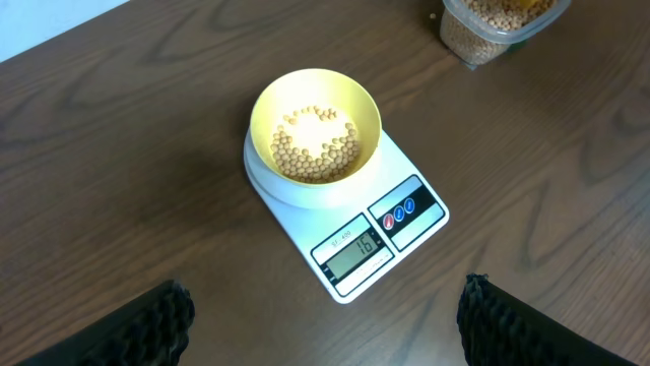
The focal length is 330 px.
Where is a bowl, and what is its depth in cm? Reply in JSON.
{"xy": [312, 86], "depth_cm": 33.2}
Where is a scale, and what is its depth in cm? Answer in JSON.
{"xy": [355, 238], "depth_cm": 33.2}
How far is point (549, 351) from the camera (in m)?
0.064
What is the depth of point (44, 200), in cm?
34.4
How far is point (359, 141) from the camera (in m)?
0.337
